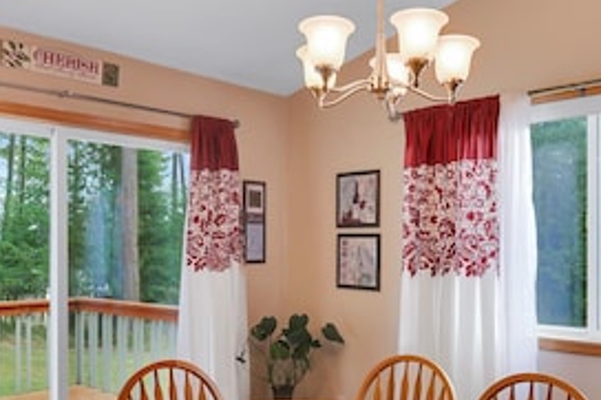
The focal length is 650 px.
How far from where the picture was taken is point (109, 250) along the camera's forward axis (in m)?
3.61

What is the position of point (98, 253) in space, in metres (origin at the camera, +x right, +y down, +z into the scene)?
(-1.09, 0.30, 3.55)

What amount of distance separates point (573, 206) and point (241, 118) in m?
2.04

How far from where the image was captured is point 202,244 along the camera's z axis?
12.1ft

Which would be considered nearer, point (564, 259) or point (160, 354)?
point (564, 259)

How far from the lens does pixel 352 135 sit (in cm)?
398

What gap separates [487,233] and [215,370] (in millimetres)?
1681

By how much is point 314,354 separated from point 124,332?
46.9 inches

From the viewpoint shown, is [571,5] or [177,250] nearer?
[571,5]

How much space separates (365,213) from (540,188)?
41.4 inches

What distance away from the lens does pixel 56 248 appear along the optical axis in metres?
3.31

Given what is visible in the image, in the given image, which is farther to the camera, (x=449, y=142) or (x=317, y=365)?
(x=317, y=365)

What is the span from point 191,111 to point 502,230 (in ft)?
6.20

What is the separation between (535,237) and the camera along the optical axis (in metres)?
3.13

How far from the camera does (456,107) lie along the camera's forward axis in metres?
3.36

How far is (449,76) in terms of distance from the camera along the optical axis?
1913mm

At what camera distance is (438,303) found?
3.31 meters

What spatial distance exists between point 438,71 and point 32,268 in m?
2.35

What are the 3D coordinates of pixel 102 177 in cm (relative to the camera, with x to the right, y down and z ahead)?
(-107, -11, 358)

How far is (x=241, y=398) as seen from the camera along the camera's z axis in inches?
149

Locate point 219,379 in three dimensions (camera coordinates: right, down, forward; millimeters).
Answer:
(-457, 1030, 3637)
